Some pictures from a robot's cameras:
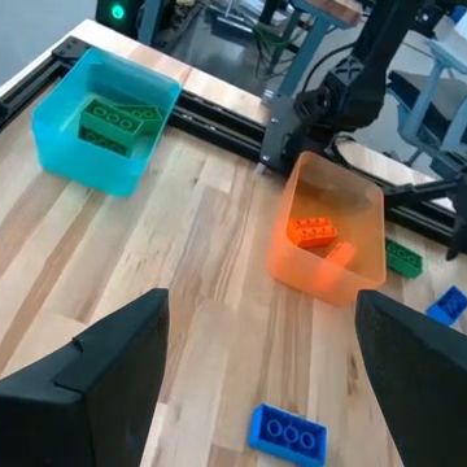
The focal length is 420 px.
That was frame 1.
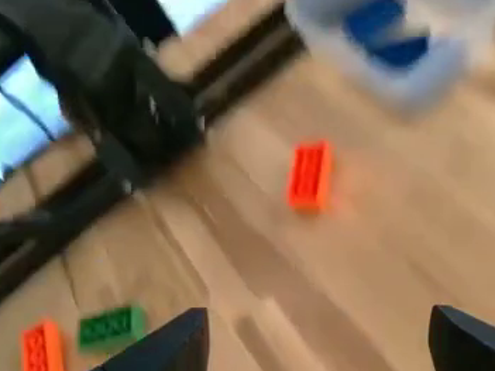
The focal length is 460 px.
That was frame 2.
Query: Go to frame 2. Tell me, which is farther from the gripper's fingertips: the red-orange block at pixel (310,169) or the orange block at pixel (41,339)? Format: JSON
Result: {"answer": "orange block"}
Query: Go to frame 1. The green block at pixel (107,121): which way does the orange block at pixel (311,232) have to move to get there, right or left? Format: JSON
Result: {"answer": "left"}
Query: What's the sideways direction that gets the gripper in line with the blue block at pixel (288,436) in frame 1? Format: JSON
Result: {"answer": "right"}
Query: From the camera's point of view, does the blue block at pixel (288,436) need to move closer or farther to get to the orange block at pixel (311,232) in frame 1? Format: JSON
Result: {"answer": "farther"}
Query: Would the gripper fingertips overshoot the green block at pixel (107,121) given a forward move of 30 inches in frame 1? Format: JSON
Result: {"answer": true}
